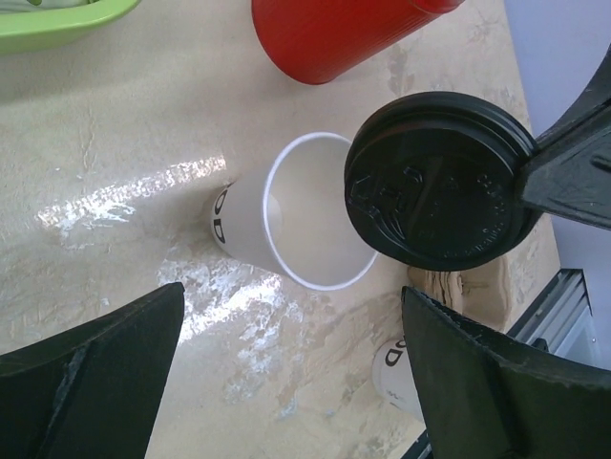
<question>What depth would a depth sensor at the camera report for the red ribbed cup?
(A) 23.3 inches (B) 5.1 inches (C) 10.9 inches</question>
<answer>(C)</answer>
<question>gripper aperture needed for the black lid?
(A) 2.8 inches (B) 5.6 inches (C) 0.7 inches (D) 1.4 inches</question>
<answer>(A)</answer>
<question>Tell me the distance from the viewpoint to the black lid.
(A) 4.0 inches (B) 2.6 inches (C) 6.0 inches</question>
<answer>(C)</answer>
